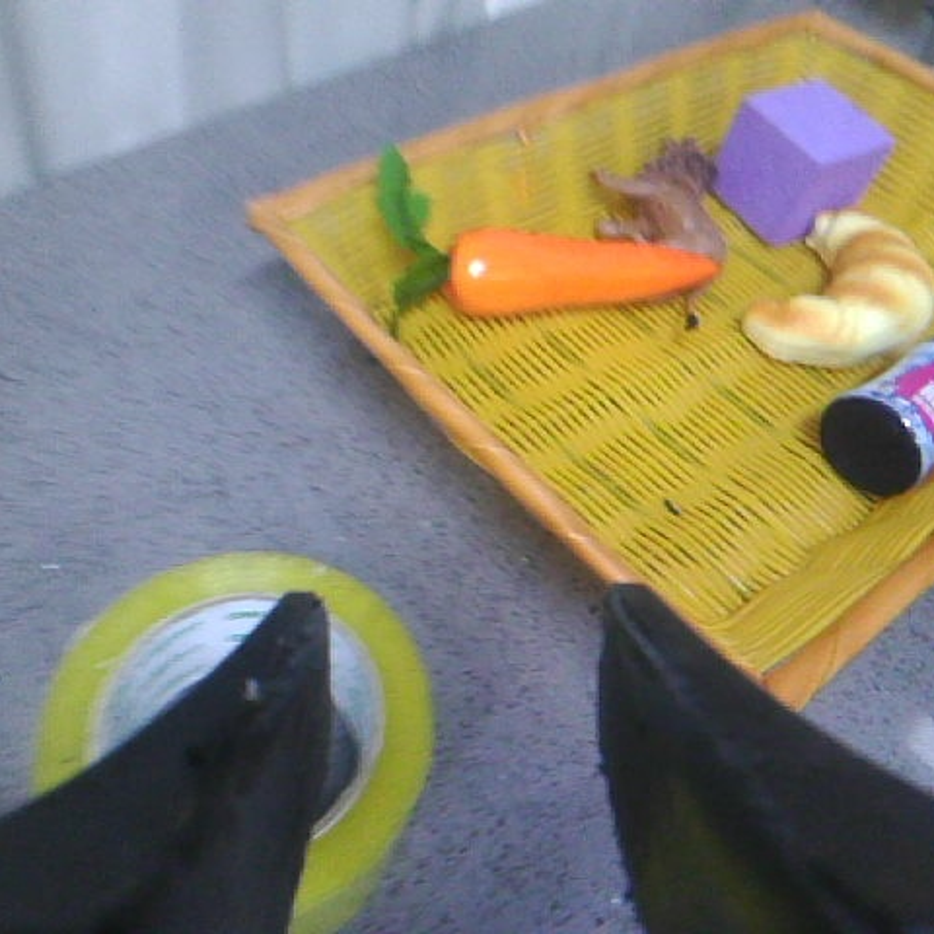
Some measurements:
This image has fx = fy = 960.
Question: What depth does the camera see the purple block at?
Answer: 49.5 cm

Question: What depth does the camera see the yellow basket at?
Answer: 42.8 cm

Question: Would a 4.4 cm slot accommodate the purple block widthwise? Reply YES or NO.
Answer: NO

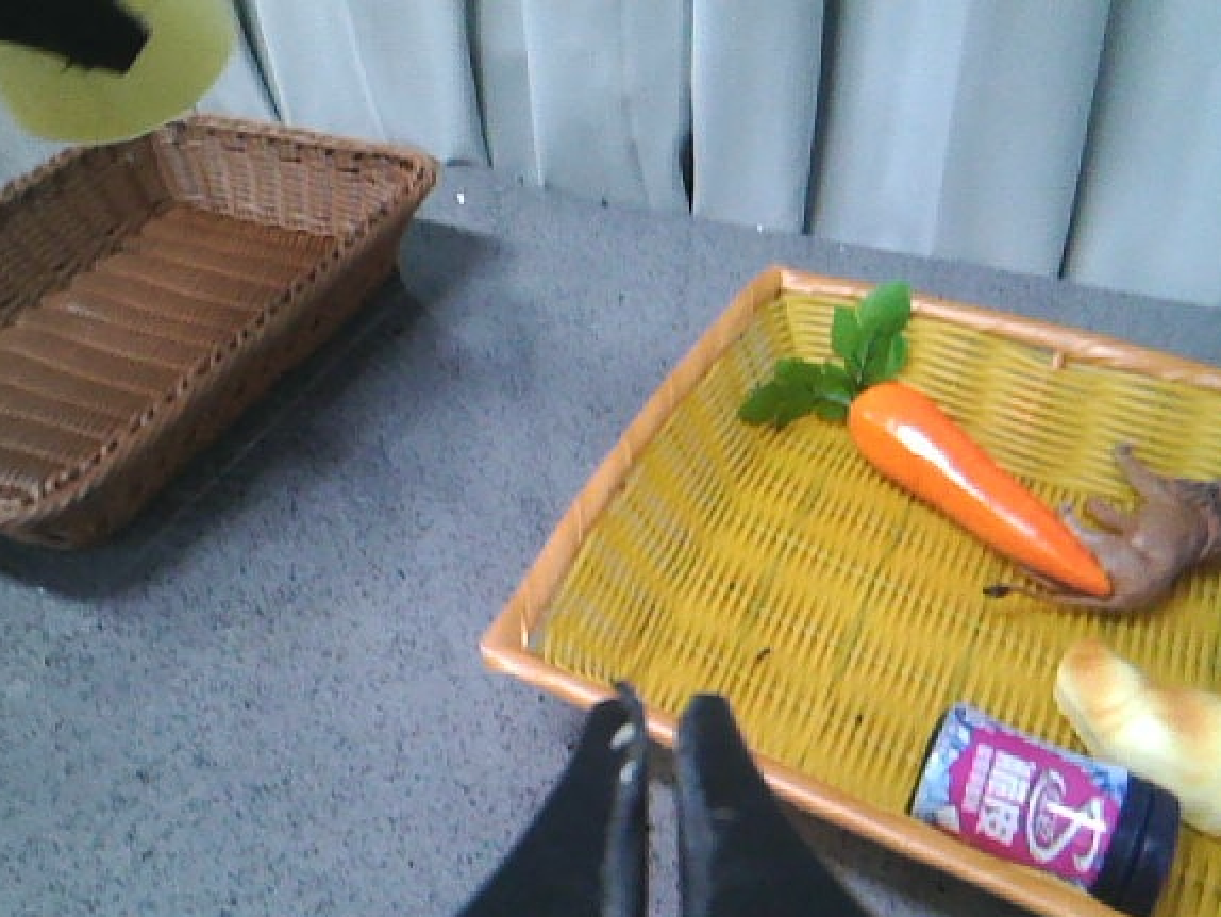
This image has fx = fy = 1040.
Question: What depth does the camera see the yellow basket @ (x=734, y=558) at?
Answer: 47.8 cm

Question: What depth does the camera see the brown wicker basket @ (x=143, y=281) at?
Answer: 64.8 cm

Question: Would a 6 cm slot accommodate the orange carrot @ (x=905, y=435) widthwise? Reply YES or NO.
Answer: YES

